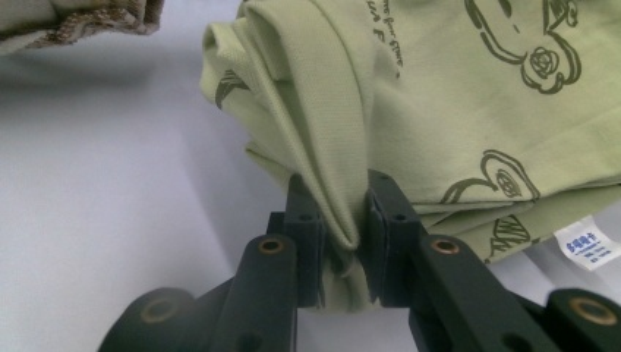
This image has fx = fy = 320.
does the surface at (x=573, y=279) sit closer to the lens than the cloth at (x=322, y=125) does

No

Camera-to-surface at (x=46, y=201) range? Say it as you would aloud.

Sixteen centimetres

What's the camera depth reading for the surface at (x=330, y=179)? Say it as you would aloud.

Nine centimetres

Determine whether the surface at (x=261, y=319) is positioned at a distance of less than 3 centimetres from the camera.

No

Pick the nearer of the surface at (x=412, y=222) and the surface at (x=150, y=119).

The surface at (x=412, y=222)

